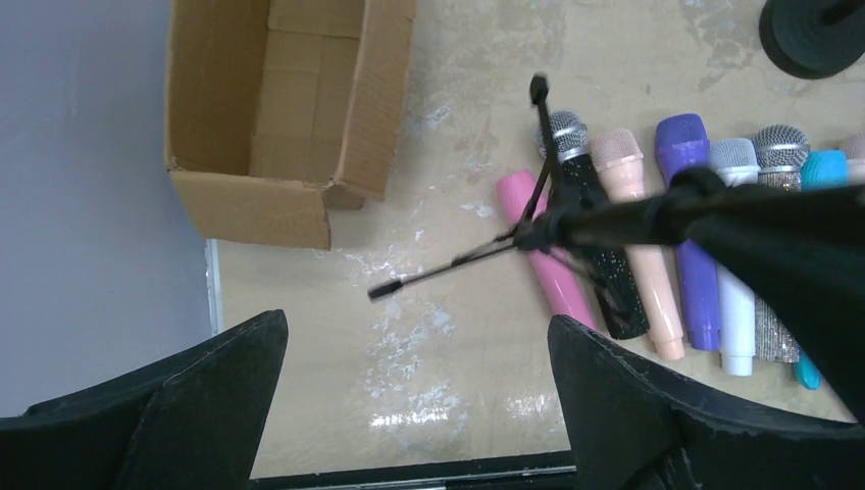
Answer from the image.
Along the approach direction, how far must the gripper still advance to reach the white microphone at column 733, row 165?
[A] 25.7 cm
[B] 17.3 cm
A
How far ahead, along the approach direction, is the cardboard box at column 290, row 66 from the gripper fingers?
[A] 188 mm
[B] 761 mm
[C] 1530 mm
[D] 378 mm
D
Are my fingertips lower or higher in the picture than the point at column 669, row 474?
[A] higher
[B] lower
A
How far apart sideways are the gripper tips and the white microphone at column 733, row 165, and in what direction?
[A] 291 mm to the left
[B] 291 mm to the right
B
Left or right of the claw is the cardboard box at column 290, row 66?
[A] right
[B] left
B
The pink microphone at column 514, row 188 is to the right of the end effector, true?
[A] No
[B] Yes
B
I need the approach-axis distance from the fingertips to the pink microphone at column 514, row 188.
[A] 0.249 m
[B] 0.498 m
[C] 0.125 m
A
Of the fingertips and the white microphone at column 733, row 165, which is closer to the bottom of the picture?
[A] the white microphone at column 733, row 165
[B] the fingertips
B
